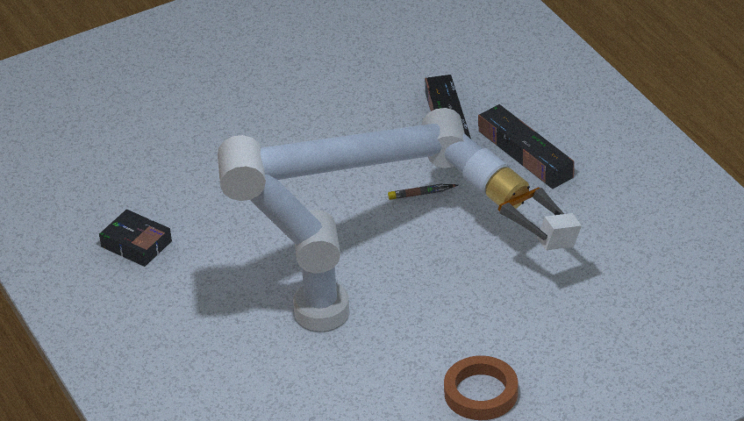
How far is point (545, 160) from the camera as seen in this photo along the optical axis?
3439 millimetres

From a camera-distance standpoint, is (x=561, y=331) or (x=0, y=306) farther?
(x=0, y=306)

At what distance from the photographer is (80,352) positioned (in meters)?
3.201

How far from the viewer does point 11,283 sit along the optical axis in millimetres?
3323

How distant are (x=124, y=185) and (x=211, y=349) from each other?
1.406 feet

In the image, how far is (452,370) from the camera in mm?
3106

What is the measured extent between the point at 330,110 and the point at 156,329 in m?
0.589

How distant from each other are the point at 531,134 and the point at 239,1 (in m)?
0.694

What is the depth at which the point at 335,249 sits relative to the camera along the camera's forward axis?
122.44 inches

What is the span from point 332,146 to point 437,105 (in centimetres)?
48.1

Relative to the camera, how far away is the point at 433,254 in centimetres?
333.3

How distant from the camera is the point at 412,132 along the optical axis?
323.6cm

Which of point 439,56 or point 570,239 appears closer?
point 570,239

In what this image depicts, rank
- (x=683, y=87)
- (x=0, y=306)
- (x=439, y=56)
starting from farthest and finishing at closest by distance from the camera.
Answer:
(x=683, y=87)
(x=0, y=306)
(x=439, y=56)

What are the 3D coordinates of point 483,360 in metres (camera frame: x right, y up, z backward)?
(0.167, -0.225, -3.118)

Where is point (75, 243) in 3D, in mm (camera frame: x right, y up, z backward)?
(-482, -54, -3389)

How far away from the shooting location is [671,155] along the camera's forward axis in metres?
3.492
